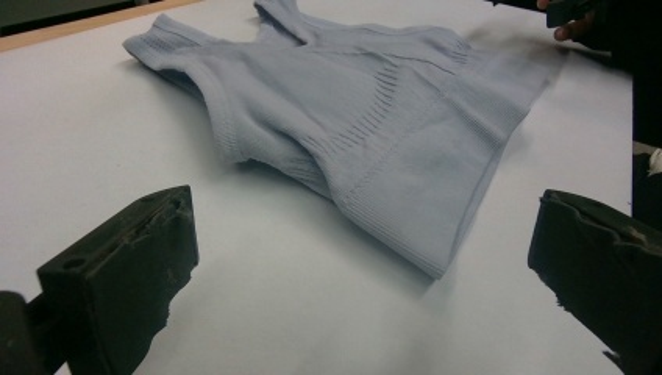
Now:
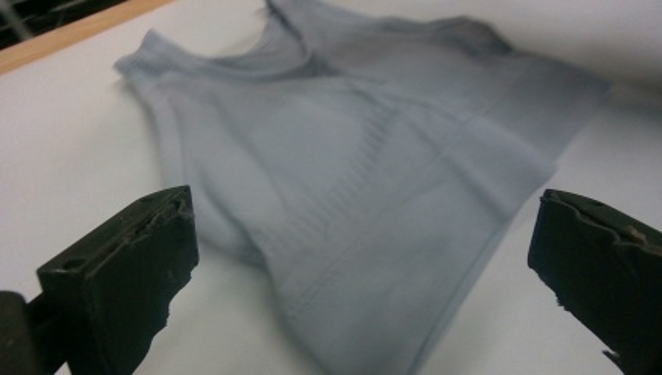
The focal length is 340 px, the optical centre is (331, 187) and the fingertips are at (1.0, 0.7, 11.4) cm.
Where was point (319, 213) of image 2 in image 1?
[354, 132]
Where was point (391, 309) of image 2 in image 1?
[428, 201]
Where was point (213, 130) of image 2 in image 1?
[246, 76]
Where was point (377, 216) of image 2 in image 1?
[402, 135]
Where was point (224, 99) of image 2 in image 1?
[249, 56]
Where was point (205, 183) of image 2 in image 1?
[250, 109]
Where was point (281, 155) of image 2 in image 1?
[312, 93]
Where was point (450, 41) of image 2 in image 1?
[422, 41]
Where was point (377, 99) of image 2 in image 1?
[384, 57]
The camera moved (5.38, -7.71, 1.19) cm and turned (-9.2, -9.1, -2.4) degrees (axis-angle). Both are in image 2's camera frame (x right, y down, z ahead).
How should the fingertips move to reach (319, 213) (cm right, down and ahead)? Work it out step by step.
Match in image 1: (354, 132)
Lens distortion: small
With the camera's turn undone = (354, 132) rotated by (9.2, 9.1, 2.4) degrees = (415, 74)
Parallax in y = 74 - 213 = -139 px
Pixels from centre = 74 - 187 = -113 px
Depth = (focal length * move down - pixels from centre * move ahead) / parallax = (340 * (-7.71) - (-113) * 1.19) / (-139) = (-2621.4 - (-134.47)) / (-139) = -2486.93 / (-139) = 17.9 cm
Right of the camera = (x - centre x) * depth / focal length = (319 - 331) * 17.9 / 340 = -0.6 cm
Down from the camera = (y - centre y) * depth / focal length = (213 - 187) * 17.9 / 340 = 1.4 cm
From the fingertips = (right, down, depth) - fingertips = (-0.6, 1.4, 17.9) - (1.0, 0.7, 11.4) = (-1.6, 0.7, 6.5) cm
If I closed now, would that point be between the fingertips? no
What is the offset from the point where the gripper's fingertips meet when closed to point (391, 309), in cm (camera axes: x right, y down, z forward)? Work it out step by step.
Match in image 1: (428, 201)
Lens distortion: small
With the camera's turn undone = (428, 201) rotated by (9.2, 9.1, 2.4) degrees = (491, 151)
Parallax in y = 151 - 309 = -158 px
Pixels from centre = 151 - 187 = -36 px
Depth = (focal length * move down - pixels from centre * move ahead) / parallax = (340 * (-7.71) - (-36) * 1.19) / (-158) = (-2621.4 - (-42.84)) / (-158) = -2578.56 / (-158) = 16.3 cm
Right of the camera = (x - centre x) * depth / focal length = (391 - 331) * 16.3 / 340 = 2.9 cm
Down from the camera = (y - centre y) * depth / focal length = (309 - 187) * 16.3 / 340 = 5.8 cm
From the fingertips = (right, down, depth) - fingertips = (2.9, 5.8, 16.3) - (1.0, 0.7, 11.4) = (1.9, 5.1, 4.9) cm
If I closed now, would that point be between the fingertips? no
